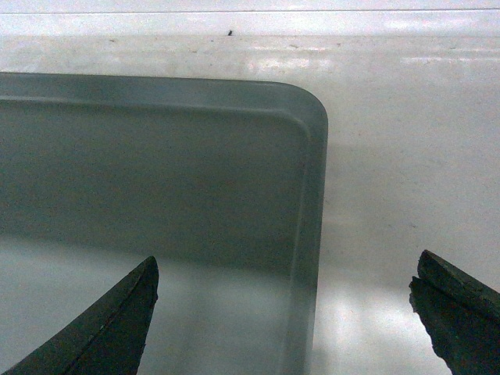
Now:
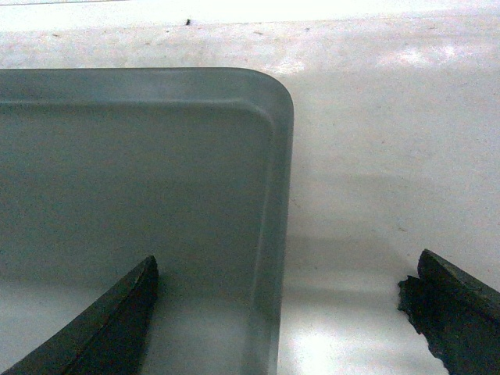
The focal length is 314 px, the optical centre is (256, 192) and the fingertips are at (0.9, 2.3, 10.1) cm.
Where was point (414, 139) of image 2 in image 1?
[429, 150]
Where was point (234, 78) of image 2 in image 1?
[276, 91]
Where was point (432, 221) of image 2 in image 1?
[440, 220]
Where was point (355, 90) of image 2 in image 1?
[379, 103]
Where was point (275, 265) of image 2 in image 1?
[310, 249]
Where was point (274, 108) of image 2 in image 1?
[311, 119]
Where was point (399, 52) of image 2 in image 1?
[421, 70]
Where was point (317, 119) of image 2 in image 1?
[345, 128]
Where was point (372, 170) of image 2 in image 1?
[391, 176]
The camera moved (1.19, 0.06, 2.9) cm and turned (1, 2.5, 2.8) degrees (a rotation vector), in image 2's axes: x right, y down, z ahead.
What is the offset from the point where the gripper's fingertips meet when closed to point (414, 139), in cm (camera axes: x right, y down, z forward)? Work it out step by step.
Match in image 1: (429, 150)
Lens distortion: small
Corrected for the turn = (429, 150) rotated by (-1, -2.5, -2.8) degrees = (409, 149)
Parallax in y = 149 − 139 = 10 px
Pixels from centre = 149 − 192 = -43 px
Depth = (focal length × move down − pixels from centre × move ahead) ÷ parallax = (314 × 0.06 − (-43) × 2.9) ÷ 10 = (18.84 − (-124.7)) ÷ 10 = 143.54 ÷ 10 = 14.4 cm
Right of the camera = (x − centre x) × depth ÷ focal length = (414 − 256) × 14.4 ÷ 314 = 7.2 cm
Down from the camera = (y − centre y) × depth ÷ focal length = (139 − 192) × 14.4 ÷ 314 = -2.4 cm
From the fingertips = (right, down, depth) − fingertips = (7.2, -2.4, 14.4) − (0.9, 2.3, 10.1) = (6.3, -4.7, 4.3) cm
Would the fingertips close on that exact spot? no
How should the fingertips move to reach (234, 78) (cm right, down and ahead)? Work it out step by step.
Match in image 1: (276, 91)
Lens distortion: small
Corrected for the turn = (276, 91) rotated by (-1, -2.5, -2.8) degrees = (257, 97)
Parallax in x = 257 − 234 = 23 px
Pixels from centre = 257 − 256 = 1 px
Depth = (focal length × move right − pixels from centre × move ahead) ÷ parallax = (314 × 1.19 − 1 × 2.9) ÷ 23 = (373.66 − 2.9) ÷ 23 = 370.76 ÷ 23 = 16.1 cm
Right of the camera = (x − centre x) × depth ÷ focal length = (234 − 256) × 16.1 ÷ 314 = -1.1 cm
Down from the camera = (y − centre y) × depth ÷ focal length = (78 − 192) × 16.1 ÷ 314 = -5.8 cm
From the fingertips = (right, down, depth) − fingertips = (-1.1, -5.8, 16.1) − (0.9, 2.3, 10.1) = (-2.0, -8.1, 6.0) cm
Would the fingertips close on that exact spot? no
